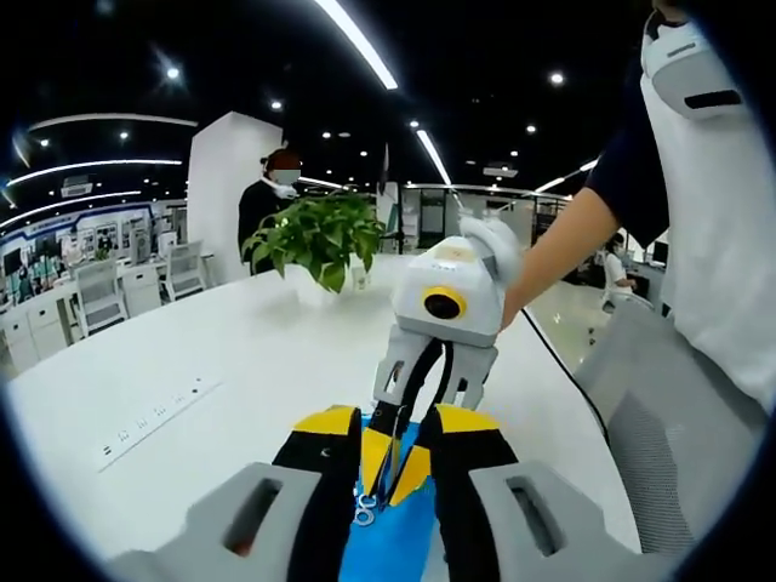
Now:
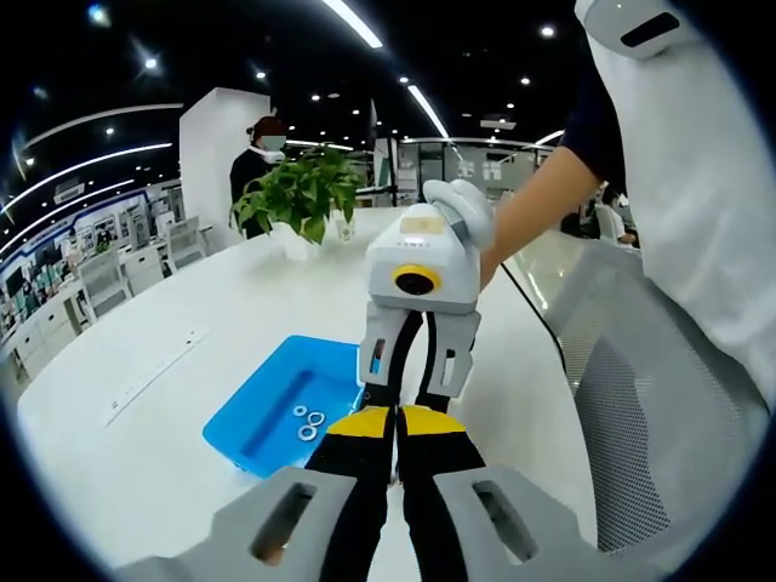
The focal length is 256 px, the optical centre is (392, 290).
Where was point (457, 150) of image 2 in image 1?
[458, 197]
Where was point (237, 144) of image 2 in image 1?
[248, 173]
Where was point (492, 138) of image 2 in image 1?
[494, 186]
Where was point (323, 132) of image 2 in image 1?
[329, 171]
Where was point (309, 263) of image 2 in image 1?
[323, 311]
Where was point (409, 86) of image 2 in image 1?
[418, 131]
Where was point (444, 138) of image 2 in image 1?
[446, 185]
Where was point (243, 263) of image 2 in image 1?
[252, 302]
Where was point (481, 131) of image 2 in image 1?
[484, 179]
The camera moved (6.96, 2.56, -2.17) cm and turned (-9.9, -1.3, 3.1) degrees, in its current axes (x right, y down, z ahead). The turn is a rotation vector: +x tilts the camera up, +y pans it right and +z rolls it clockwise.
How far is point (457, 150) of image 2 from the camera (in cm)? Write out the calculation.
In image 1: (458, 197)
Lens distortion: too large to triangulate
Estimated depth ≈ 479.6 cm
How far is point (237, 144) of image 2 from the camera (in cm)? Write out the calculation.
In image 1: (248, 173)
Lens distortion: too large to triangulate
Estimated depth ≈ 241.2 cm
